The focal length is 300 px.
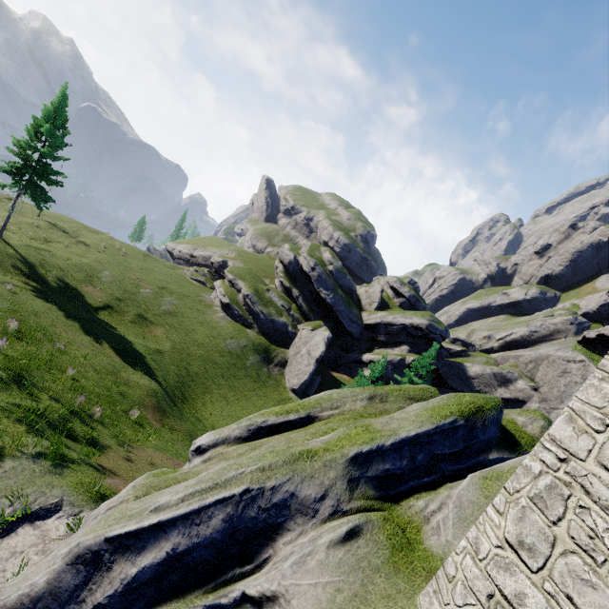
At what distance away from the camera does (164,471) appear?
7.50 meters

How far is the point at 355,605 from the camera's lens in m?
4.57

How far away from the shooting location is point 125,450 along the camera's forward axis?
14766 mm

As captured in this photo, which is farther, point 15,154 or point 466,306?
point 466,306

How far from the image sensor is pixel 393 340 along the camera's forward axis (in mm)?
43531

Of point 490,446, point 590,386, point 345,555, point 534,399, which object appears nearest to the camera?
point 590,386

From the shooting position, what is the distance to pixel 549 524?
346cm

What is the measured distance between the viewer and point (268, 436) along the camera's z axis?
784 centimetres

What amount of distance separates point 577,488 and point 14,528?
12480 mm

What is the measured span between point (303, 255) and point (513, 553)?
44652 millimetres

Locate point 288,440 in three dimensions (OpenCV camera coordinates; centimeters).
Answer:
(-37, 322, 724)

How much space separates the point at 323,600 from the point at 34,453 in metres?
10.5

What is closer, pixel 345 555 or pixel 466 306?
pixel 345 555

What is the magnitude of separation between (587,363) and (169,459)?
4458 centimetres

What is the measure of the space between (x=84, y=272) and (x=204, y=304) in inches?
571

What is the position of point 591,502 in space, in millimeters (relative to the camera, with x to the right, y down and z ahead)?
(3068, 2121, 3256)

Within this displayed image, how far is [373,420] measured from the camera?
7.30 meters

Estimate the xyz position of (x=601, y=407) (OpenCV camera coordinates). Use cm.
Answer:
(343, 119, 351)

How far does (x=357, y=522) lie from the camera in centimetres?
536

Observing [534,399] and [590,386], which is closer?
[590,386]

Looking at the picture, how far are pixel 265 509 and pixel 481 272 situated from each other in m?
88.3

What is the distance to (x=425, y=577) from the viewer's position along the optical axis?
4.76 m

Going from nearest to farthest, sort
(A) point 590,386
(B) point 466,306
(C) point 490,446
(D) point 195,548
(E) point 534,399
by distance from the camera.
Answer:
(A) point 590,386, (D) point 195,548, (C) point 490,446, (E) point 534,399, (B) point 466,306
